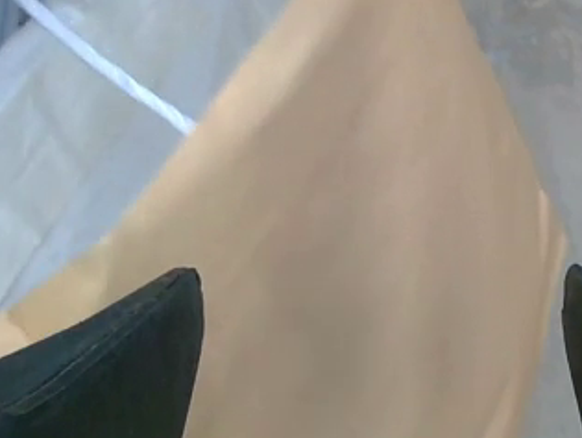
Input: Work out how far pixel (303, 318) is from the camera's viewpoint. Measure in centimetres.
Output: Looks like 21.1 centimetres.
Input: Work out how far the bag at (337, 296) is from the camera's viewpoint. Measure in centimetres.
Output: Looks like 22.1 centimetres.
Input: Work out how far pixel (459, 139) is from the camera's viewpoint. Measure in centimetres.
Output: Looks like 26.1 centimetres.
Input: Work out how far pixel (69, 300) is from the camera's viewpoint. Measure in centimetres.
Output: Looks like 16.0 centimetres.
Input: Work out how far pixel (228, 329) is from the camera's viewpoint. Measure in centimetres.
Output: Looks like 18.8 centimetres.
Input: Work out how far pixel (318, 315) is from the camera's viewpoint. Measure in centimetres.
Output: Looks like 21.6 centimetres.
